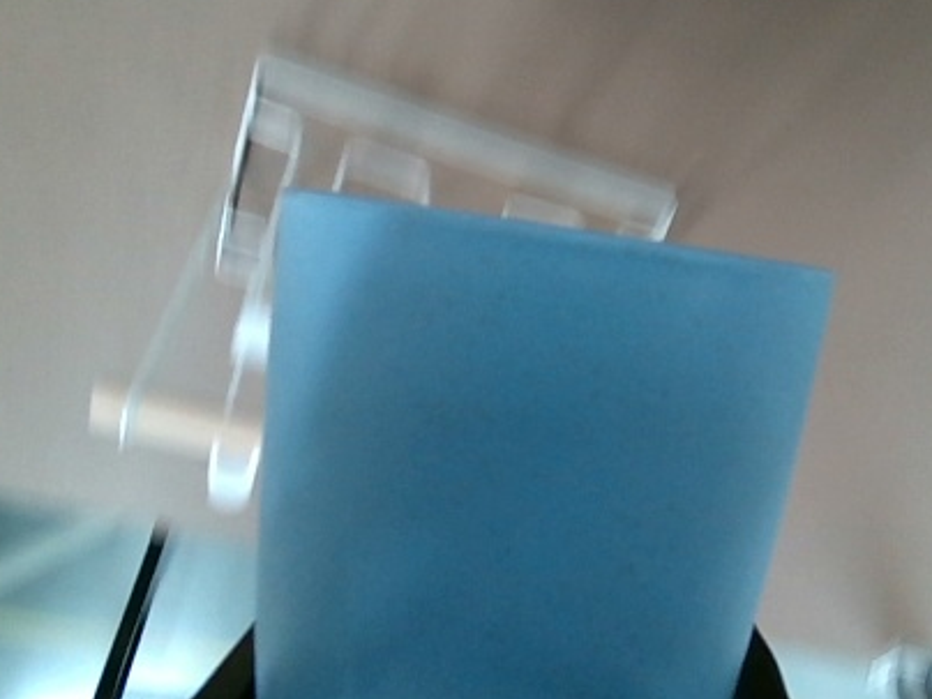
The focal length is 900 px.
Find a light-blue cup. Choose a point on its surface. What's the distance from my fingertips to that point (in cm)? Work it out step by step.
Where the fingertips would meet: pixel (507, 645), depth: about 16.4 cm
Light-blue cup: pixel (534, 430), depth: about 10.9 cm
Ahead = object depth - fingertip depth = 10.9 - 16.4 = -5.5 cm
Right of the fingertips: about 0.7 cm
Down from the fingertips: about -4.7 cm
Straight-line distance = sqrt(ahead^2 + right^2 + down^2) = sqrt((-5.5)^2 + 0.7^2 + (-4.7)^2) = 7.3 cm
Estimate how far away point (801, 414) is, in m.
0.124
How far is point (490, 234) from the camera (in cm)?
10.3
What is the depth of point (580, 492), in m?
0.111
